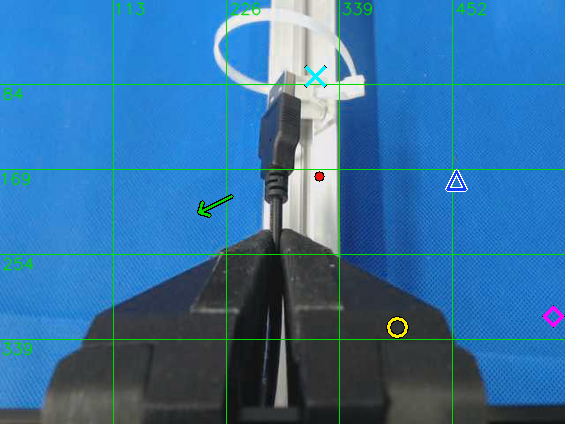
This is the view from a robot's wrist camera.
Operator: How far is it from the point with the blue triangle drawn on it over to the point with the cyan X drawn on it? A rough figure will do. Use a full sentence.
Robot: The real-world distance between the point with the blue triangle drawn on it and the point with the cyan X drawn on it is approximately 76 millimeters.
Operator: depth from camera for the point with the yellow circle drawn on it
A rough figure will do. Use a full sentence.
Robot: The depth of the point with the yellow circle drawn on it is 79 millimeters.
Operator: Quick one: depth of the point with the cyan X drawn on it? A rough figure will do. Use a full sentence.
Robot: The point with the cyan X drawn on it is at a depth of 231 millimeters.
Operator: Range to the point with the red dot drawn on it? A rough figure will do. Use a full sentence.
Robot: The point with the red dot drawn on it appears at a camera distance of 225 millimeters.
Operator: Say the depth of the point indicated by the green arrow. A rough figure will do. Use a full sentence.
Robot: Judging by eye, the point indicated by the green arrow is 242 millimeters from the camera.
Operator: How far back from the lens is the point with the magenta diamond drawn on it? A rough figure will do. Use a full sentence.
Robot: The camera is separated from the point with the magenta diamond drawn on it by 222 millimeters.
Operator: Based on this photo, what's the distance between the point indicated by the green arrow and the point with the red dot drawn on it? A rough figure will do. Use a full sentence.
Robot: Going straight from the point indicated by the green arrow to the point with the red dot drawn on it covers 54 millimeters.
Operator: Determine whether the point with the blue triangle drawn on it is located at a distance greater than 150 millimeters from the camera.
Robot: yep
